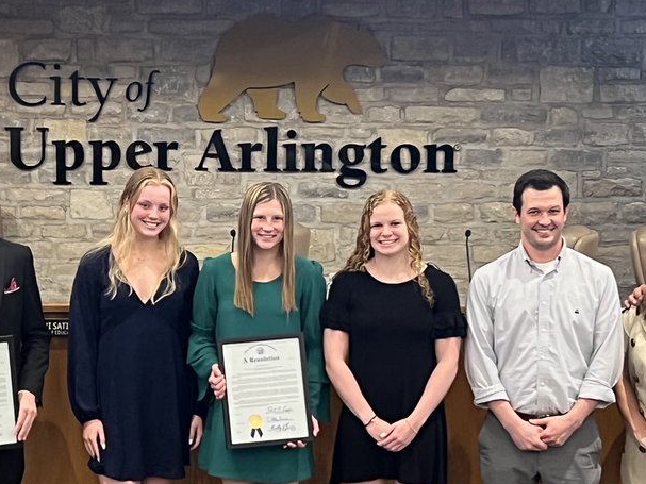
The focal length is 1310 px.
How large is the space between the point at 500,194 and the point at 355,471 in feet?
14.1

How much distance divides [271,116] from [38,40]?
144 cm

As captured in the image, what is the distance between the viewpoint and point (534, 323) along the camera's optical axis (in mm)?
3975

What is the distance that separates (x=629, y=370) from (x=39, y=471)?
193 centimetres

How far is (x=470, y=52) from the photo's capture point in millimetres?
8024

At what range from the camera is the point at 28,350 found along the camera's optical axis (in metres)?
3.95

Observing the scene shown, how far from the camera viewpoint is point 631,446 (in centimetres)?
408

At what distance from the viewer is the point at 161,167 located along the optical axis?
7758 mm

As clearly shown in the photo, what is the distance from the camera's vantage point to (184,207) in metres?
7.83

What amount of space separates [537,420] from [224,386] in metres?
0.95

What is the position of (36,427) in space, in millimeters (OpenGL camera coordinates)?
(-951, -614, -4285)

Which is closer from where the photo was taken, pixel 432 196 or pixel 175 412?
pixel 175 412

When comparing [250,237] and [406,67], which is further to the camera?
[406,67]

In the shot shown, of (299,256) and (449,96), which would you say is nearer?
(299,256)

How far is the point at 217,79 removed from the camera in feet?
25.5

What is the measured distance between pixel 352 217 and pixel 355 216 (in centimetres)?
2

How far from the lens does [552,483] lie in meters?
4.01

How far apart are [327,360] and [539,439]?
2.21 feet

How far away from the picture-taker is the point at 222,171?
25.8ft

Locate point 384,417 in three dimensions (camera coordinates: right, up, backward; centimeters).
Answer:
(19, -53, -399)

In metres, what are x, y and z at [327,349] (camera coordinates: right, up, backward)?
(0.01, -0.33, -3.99)
